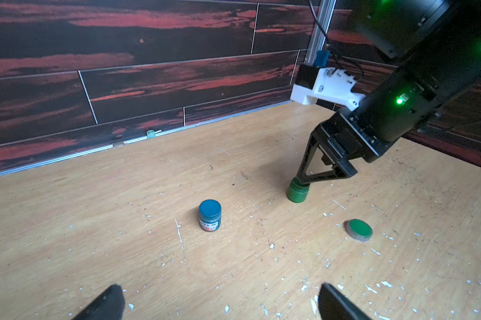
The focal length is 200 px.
Any idea how wide the small blue paint jar is in metres? 0.032
Along the viewing direction, how far away is the small blue paint jar in metres? 0.294
